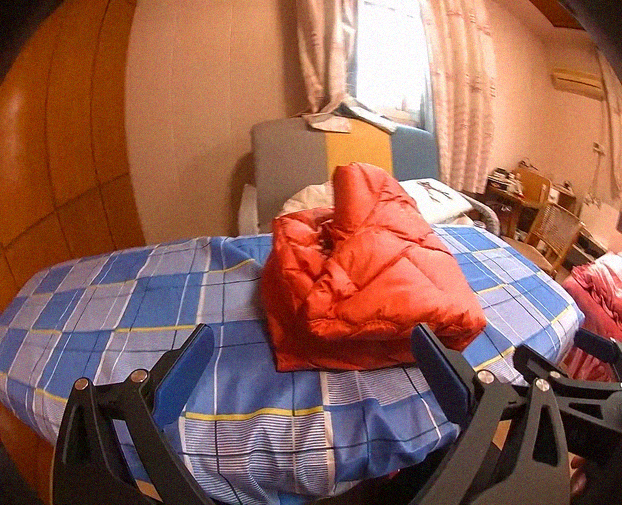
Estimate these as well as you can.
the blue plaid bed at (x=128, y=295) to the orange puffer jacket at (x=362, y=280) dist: 0.430 m
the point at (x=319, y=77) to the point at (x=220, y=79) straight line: 0.654 m
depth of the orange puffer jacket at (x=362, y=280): 0.263 m
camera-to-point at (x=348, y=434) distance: 0.205 m
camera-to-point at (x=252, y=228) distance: 0.816 m
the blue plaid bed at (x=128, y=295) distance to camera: 0.374 m
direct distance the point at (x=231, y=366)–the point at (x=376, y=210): 0.286 m
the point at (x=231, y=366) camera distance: 0.278 m
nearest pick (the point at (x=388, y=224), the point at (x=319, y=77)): The point at (x=388, y=224)
